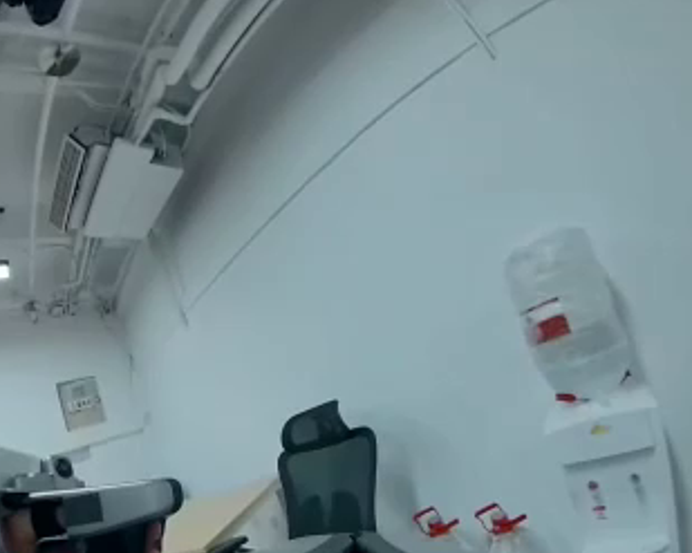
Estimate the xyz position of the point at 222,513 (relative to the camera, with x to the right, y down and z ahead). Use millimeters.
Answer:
(-594, 1061, 1253)

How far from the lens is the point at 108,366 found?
11.203 ft

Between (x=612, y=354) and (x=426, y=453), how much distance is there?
82.8cm

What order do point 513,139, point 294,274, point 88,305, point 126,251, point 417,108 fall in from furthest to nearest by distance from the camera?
point 88,305, point 126,251, point 294,274, point 417,108, point 513,139

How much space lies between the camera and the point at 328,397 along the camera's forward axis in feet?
5.126

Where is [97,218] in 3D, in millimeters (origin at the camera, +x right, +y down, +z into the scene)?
(-1752, -499, 2187)

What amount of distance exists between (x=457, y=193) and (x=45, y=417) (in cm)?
417.0

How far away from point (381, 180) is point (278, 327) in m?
0.919

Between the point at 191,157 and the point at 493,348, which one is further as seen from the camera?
the point at 191,157

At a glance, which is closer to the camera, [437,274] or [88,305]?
[437,274]

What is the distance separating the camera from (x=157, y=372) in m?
2.947

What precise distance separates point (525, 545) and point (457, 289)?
93.2 cm

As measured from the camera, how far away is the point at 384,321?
1.388 meters

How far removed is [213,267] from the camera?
221.1cm

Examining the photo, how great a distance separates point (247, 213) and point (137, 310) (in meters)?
2.054

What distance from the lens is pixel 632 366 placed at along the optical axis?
0.779 meters

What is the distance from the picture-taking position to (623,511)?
22.14 inches

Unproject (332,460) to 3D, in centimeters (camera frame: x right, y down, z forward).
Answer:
(-5.9, 71.7, 119.4)

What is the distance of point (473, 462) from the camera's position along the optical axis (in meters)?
1.086

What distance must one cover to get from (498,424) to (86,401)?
407.0cm

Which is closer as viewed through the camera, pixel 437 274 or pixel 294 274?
pixel 437 274

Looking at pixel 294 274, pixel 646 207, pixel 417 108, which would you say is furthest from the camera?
pixel 294 274

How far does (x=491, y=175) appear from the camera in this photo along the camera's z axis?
1.134 m
